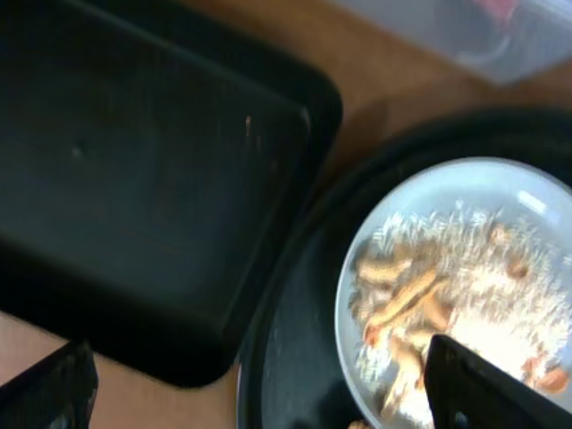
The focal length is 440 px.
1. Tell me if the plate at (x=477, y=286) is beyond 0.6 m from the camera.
no
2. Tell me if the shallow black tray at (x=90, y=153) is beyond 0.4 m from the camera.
no
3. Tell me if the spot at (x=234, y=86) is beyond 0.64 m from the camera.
no
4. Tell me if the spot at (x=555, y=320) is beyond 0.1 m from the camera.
yes
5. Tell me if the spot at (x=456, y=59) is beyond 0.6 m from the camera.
no
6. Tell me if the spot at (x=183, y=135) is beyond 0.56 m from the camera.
no
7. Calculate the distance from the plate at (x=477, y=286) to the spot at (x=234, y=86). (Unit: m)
Taking depth into account, the plate at (x=477, y=286) and the spot at (x=234, y=86) are 0.194 m apart.
